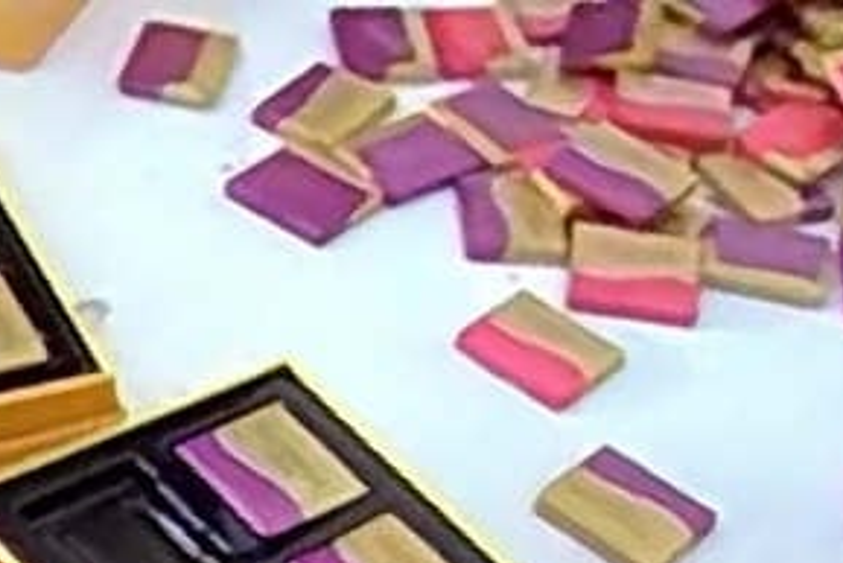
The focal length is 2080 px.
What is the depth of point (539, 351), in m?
0.597
